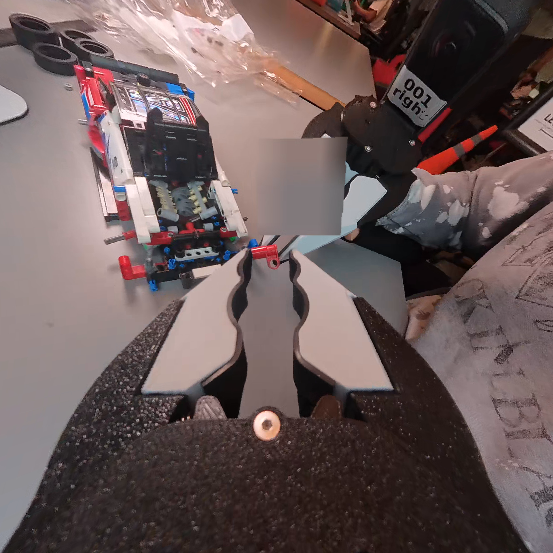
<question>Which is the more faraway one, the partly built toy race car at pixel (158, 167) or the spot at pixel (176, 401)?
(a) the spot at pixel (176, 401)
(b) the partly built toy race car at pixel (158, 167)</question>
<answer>b</answer>
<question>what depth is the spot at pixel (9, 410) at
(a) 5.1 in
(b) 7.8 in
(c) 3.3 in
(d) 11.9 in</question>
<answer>a</answer>
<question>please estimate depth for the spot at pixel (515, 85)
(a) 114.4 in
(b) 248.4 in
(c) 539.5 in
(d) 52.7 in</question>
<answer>a</answer>
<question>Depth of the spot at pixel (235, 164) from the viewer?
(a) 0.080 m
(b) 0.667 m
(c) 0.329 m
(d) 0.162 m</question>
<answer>c</answer>
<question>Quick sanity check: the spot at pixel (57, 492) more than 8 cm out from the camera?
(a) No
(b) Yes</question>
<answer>a</answer>
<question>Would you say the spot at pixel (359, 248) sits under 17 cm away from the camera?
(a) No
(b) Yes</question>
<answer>a</answer>
